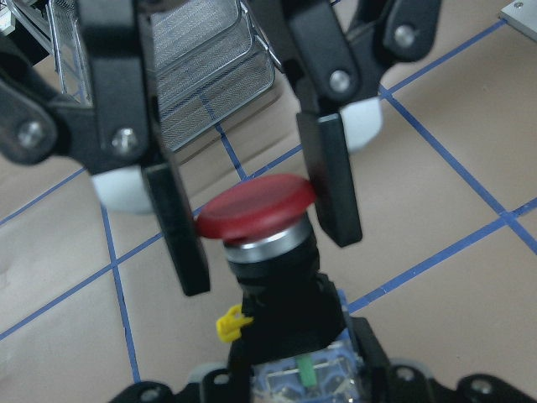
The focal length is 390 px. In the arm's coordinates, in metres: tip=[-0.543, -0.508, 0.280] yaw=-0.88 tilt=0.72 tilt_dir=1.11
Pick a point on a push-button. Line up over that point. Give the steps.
Push-button: pixel (255, 206)
Spot straight below the gripper: (301, 342)
Error right in the picture ~ 0.008 m (measured parallel to the ground, though from here the point appears left of the landing spot)
Error up in the picture ~ 0.025 m
Picture right, in the arm's axes = (cos(yaw), sin(yaw)) = (cos(-0.88), sin(-0.88)) = (0.637, -0.771)
Picture up, in the arm's axes = (-sin(yaw), cos(yaw)) = (0.771, 0.637)
Move = error right * picture right + error up * picture up = 0.008 * (0.637, -0.771) + 0.025 * (0.771, 0.637) = (0.024, 0.010) m
New position = tip + move = (-0.543, -0.508) + (0.024, 0.010) = (-0.519, -0.498) m
Length of the move = sqrt(0.024**2 + 0.010**2) = 0.026 m
Lined up before the move (within 0.02 m)? 0.026 >= 0.02, so no
